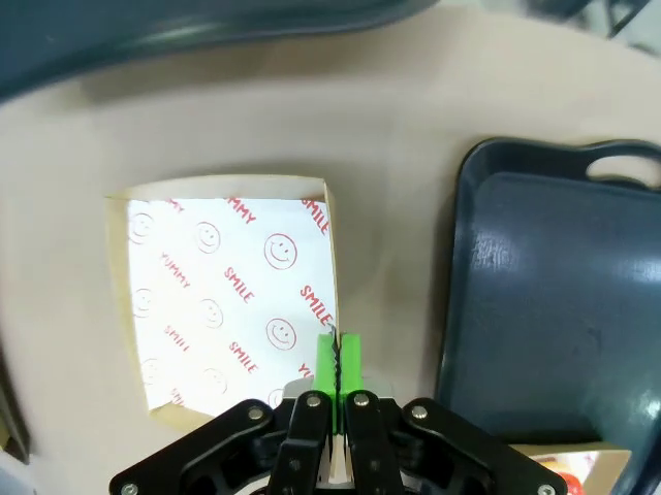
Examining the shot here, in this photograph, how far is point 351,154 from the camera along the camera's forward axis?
0.24m

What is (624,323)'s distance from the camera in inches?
9.18

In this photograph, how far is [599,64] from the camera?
203 millimetres

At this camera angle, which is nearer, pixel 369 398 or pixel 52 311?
pixel 369 398

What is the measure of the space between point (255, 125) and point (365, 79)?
79 mm

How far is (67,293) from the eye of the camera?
286 mm

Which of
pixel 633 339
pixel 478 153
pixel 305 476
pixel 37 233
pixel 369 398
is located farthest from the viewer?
pixel 37 233

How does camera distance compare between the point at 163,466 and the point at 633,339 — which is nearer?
the point at 163,466

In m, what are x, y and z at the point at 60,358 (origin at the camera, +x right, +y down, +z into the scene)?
(-0.284, 0.106, 0.304)

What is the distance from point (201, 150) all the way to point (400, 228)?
0.15 meters

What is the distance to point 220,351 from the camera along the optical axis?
0.887 feet

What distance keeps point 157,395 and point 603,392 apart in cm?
38.8

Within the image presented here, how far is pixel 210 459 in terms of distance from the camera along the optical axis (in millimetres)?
80

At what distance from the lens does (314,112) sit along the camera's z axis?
9.21 inches

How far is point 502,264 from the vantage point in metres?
0.24

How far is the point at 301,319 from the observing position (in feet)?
0.82

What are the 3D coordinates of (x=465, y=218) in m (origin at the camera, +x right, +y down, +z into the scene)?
(0.082, -0.024, 0.226)

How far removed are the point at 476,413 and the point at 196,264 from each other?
0.24 metres

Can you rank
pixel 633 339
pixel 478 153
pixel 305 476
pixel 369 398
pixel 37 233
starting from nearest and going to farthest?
pixel 305 476, pixel 369 398, pixel 478 153, pixel 633 339, pixel 37 233

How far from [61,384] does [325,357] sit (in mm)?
361

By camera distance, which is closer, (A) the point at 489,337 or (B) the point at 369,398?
(B) the point at 369,398

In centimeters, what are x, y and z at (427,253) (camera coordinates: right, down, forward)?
(6.1, -0.2, 24.4)

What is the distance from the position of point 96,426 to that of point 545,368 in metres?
0.43
